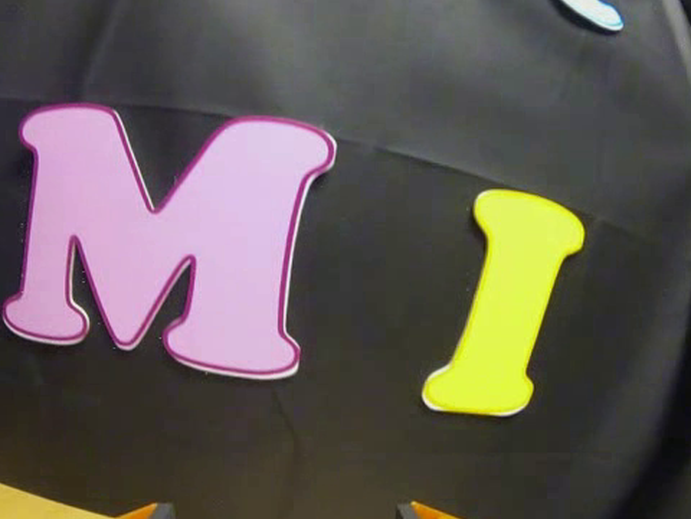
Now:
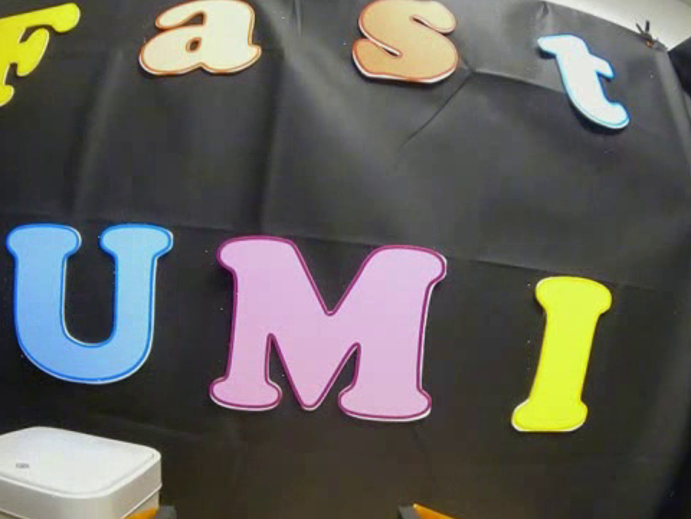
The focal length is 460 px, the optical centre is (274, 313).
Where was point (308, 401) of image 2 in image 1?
[124, 336]
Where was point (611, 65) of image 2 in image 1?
out of view
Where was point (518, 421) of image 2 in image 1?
[432, 395]
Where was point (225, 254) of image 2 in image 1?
[28, 128]
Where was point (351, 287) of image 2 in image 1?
[189, 173]
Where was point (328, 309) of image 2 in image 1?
[154, 203]
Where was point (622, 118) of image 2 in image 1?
[615, 21]
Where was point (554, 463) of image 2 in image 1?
[477, 459]
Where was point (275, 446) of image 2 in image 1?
[84, 396]
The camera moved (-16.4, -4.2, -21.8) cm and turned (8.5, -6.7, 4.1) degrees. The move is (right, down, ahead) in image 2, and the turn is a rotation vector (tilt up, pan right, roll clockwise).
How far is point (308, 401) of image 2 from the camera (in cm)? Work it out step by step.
In image 1: (124, 336)
Lens distortion: too large to triangulate
Depth by eye ~ 72.4 cm
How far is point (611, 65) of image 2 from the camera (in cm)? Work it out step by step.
In image 1: out of view, so can't triangulate
Depth by eye ~ 66.3 cm
